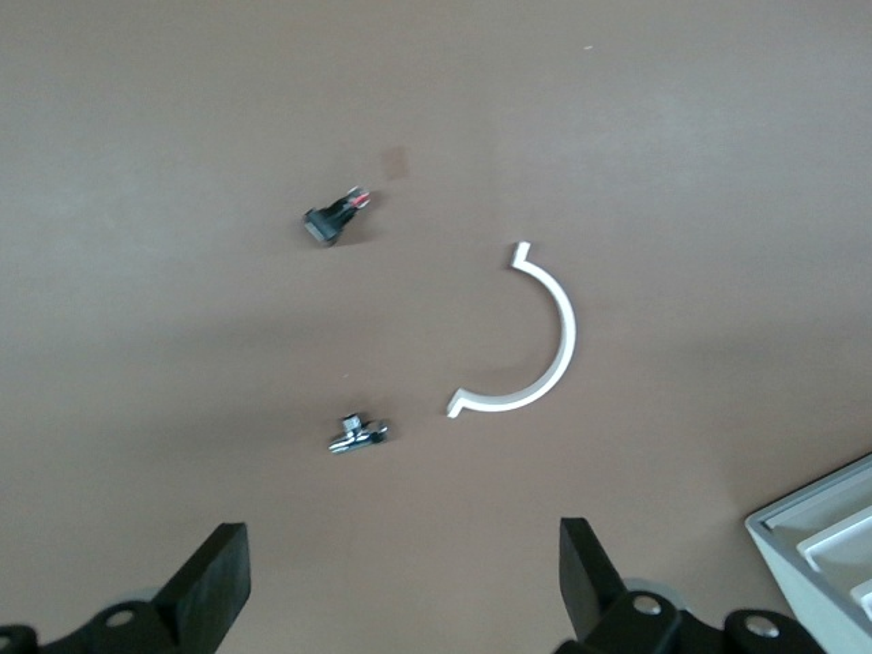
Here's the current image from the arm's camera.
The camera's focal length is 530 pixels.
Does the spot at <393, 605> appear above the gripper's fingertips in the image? No.
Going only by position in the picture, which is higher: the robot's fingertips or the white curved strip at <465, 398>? The white curved strip at <465, 398>.
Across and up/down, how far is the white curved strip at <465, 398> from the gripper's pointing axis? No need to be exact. Right by 0.04 m, then down by 0.04 m.
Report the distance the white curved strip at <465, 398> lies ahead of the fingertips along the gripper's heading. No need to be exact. About 0.38 m.
